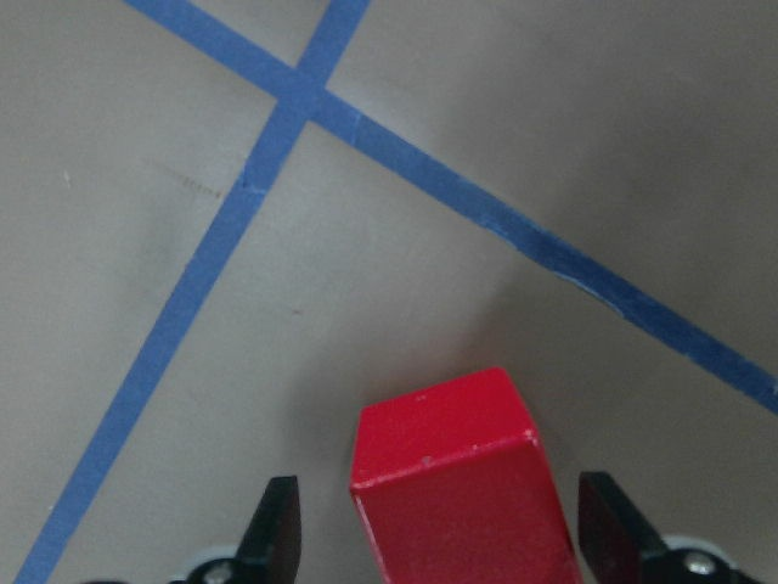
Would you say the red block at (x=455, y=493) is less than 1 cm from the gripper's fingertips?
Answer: No
